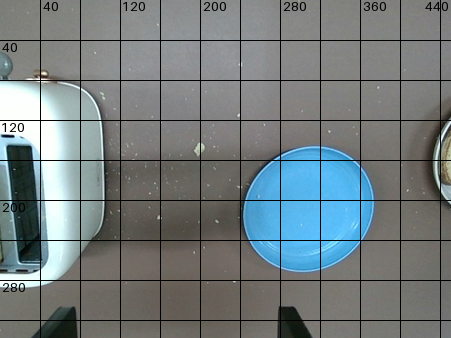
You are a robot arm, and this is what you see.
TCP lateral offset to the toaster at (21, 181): Left: 186 mm.
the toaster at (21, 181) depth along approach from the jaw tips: 212 mm.
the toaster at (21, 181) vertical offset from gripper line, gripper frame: Up: 47 mm.
